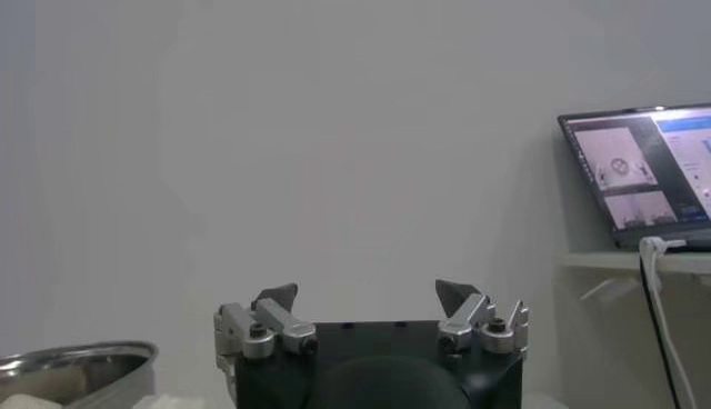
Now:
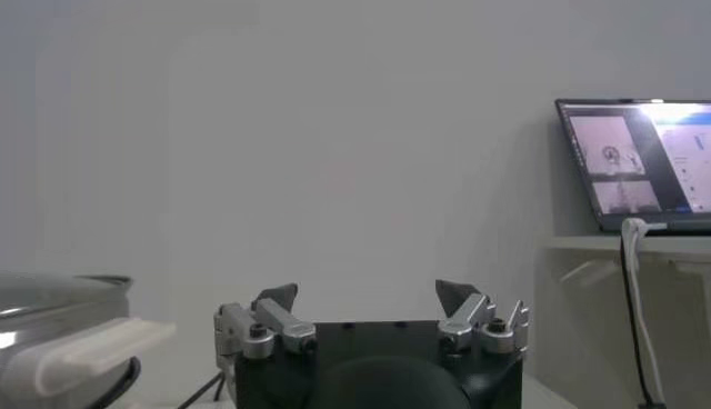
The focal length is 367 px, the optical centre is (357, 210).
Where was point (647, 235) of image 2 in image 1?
[666, 252]
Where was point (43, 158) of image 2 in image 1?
[59, 215]
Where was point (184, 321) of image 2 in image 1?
[205, 367]
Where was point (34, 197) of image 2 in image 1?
[52, 254]
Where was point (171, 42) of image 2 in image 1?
[175, 92]
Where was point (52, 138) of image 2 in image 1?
[66, 195]
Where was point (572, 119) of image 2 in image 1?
[577, 134]
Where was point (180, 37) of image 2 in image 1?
[184, 86]
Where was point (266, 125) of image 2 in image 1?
[273, 165]
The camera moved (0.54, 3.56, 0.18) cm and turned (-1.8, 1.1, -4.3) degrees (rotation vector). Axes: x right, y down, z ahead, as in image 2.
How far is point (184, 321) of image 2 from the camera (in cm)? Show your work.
Same point in image 1: (205, 367)
Lens distortion: small
Without the rotation = (205, 367) rotated by (1.8, -1.1, 4.3) degrees = (188, 343)
Parallax in y = 343 - 321 = 22 px
Pixels from centre = 343 - 210 = 133 px
Depth = (focal length · move down - pixels from centre · move ahead) / parallax = (367 · 3.56 - 133 · 0.18) / 22 = (1306.52 - 23.94) / 22 = 1282.58 / 22 = 58.3 cm
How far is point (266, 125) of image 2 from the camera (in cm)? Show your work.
Same point in image 1: (273, 165)
Lens distortion: small
Without the rotation = (273, 165) rotated by (1.8, -1.1, 4.3) degrees = (269, 147)
Parallax in y = 147 - 125 = 22 px
Pixels from centre = 147 - 210 = -63 px
Depth = (focal length · move down - pixels from centre · move ahead) / parallax = (367 · 3.56 - (-63) · 0.18) / 22 = (1306.52 - (-11.34)) / 22 = 1317.86 / 22 = 59.9 cm
